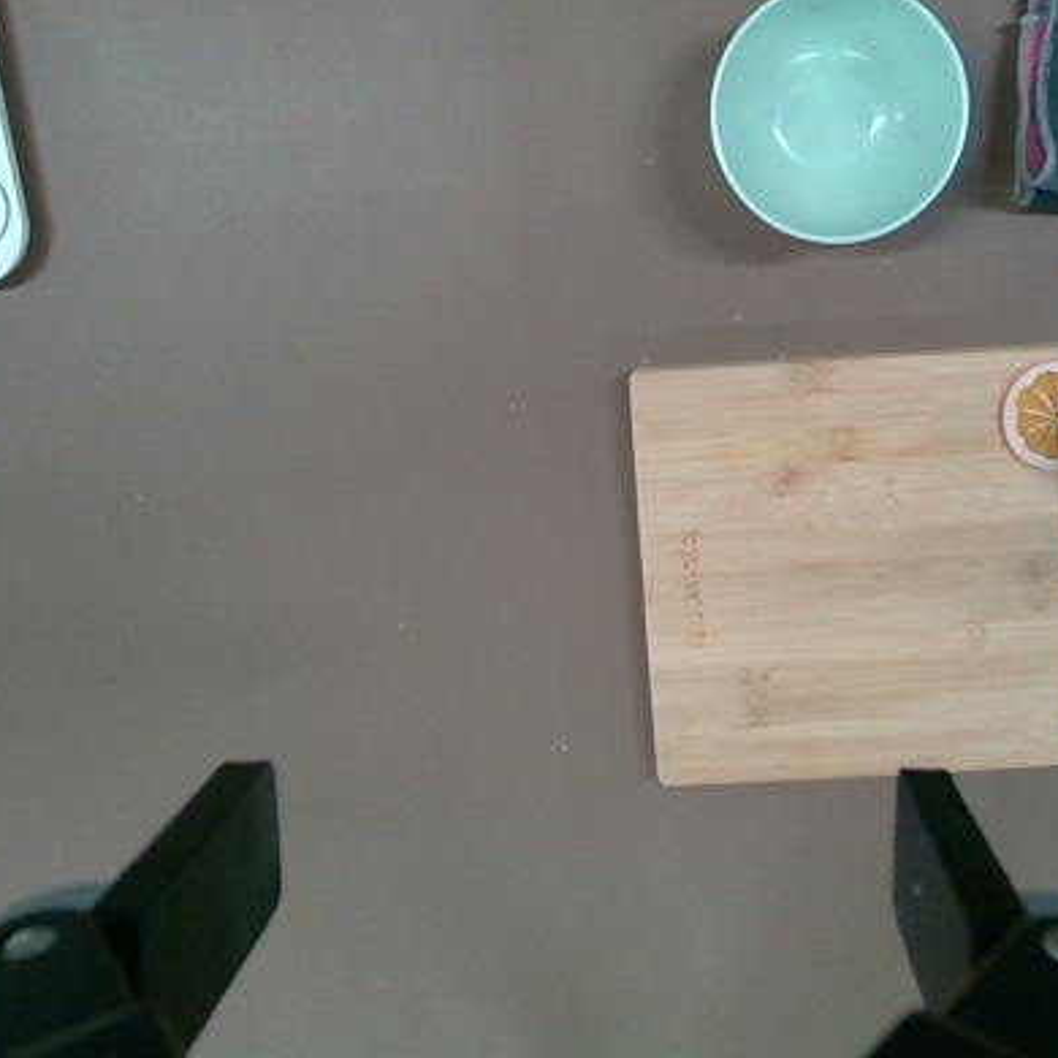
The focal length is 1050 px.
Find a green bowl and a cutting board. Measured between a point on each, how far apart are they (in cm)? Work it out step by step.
Green bowl: at (836, 109), depth ≈ 52.4 cm
Cutting board: at (866, 581), depth ≈ 57.1 cm
Gap in the image plane ≈ 24.4 cm
Depth gap = 57.1 − 52.4 = 4.7 cm
Distance = √(gap in the image plane² + depth gap²) = √(24.4² + 4.7²) = 24.8 cm
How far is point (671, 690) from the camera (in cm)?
58.6
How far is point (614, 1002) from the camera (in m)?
0.64
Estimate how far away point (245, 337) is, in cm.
56.5
